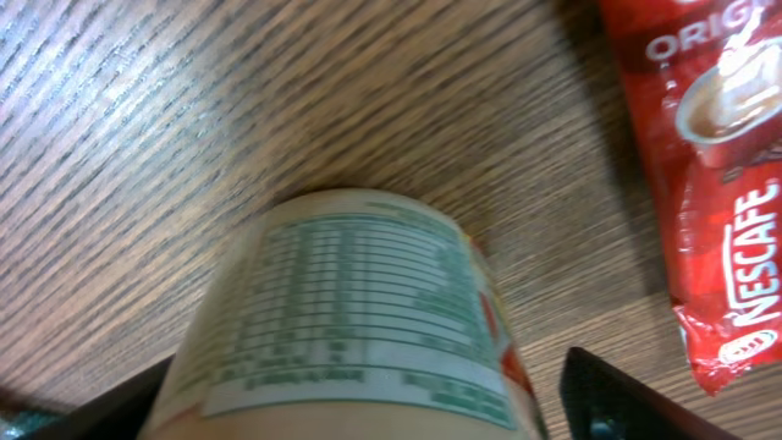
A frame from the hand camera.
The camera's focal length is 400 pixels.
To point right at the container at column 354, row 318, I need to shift 4 millimetres left and 34 millimetres up.
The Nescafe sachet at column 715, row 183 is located 79 millimetres from the end effector's fingertips.
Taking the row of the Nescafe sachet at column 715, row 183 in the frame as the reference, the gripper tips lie below it.
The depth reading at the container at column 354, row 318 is 58 millimetres.
